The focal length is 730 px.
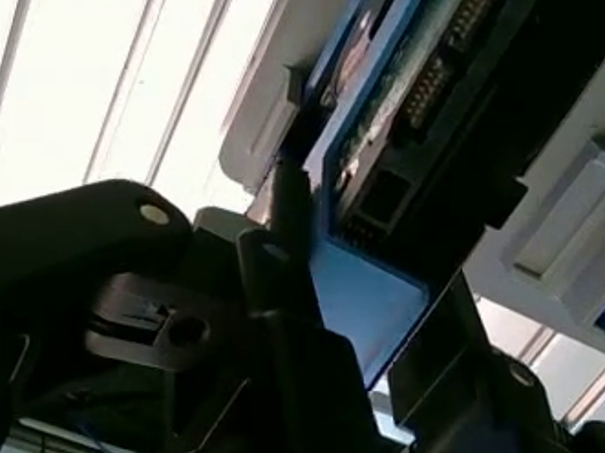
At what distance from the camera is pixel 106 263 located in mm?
99

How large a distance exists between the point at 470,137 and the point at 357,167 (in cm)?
2.0

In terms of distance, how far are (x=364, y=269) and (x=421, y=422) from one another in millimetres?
32

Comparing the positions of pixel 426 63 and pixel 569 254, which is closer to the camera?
pixel 426 63

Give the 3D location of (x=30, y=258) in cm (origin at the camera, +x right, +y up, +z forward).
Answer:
(-3.4, -0.4, 9.1)

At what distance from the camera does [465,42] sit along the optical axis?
0.355 feet

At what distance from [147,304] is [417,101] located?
5.1cm

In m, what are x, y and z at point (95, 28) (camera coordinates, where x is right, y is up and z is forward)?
(-0.072, 0.068, 0.258)

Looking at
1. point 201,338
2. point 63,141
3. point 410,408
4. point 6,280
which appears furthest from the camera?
point 63,141

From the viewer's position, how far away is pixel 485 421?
0.363 feet

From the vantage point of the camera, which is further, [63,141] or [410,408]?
[63,141]

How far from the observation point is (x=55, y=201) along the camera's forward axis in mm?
105

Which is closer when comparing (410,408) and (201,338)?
(201,338)

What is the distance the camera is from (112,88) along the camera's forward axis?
26.8cm

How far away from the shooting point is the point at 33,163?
0.921 feet

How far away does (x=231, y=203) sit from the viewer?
0.941 ft

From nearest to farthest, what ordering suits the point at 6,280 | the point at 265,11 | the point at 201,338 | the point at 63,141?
1. the point at 6,280
2. the point at 201,338
3. the point at 265,11
4. the point at 63,141

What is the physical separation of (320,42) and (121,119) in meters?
0.079

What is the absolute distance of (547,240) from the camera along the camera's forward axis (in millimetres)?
275

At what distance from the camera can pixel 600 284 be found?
273 mm

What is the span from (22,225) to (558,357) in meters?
0.273

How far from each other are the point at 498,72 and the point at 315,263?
4.1 centimetres

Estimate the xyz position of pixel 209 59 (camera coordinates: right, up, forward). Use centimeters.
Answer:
(-3.3, 5.9, 26.2)
